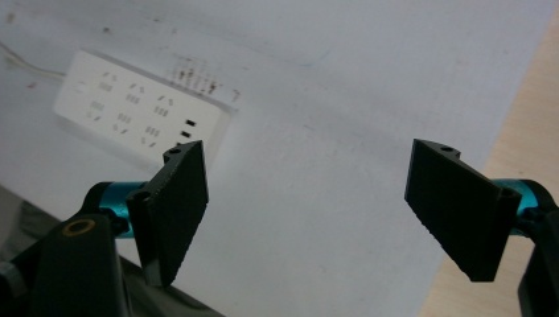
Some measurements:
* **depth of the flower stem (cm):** can't see any flower stem
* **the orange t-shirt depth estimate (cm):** not in view
* **the spot at (x=500, y=58) z-depth (cm):** 29.6
